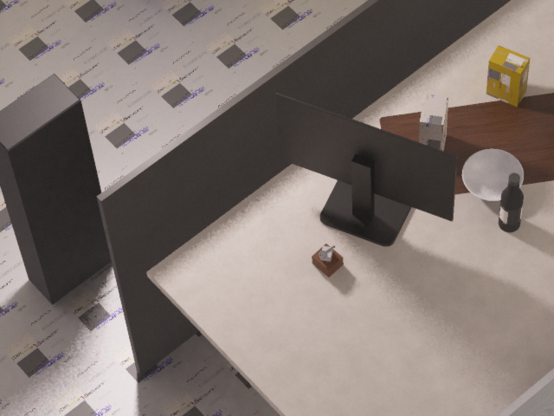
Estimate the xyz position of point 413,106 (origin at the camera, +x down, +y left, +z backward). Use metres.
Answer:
(-0.287, -0.385, -5.571)

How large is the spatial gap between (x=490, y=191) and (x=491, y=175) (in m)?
0.051

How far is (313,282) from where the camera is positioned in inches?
208.20

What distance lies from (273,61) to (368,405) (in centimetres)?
191.1

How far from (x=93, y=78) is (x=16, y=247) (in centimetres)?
69.4

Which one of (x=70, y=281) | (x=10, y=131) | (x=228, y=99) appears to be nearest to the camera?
(x=10, y=131)

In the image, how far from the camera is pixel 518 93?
18.027 ft

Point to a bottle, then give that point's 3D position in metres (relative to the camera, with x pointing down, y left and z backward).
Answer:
[511, 205], at (-0.006, -0.620, -5.225)

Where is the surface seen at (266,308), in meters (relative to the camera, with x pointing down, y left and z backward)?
(0.269, 0.029, -5.252)

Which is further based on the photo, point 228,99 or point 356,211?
point 228,99

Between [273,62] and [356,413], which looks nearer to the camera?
[356,413]

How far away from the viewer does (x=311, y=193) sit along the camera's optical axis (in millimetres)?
5434

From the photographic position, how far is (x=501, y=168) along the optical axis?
5.441 meters

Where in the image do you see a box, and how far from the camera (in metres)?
[507, 75], 5.454 metres

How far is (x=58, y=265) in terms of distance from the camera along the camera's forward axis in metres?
6.099

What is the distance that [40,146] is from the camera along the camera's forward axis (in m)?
5.576

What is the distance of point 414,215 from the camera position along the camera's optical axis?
5.383m

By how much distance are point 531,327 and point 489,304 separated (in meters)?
0.126

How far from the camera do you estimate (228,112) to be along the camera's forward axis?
17.627ft
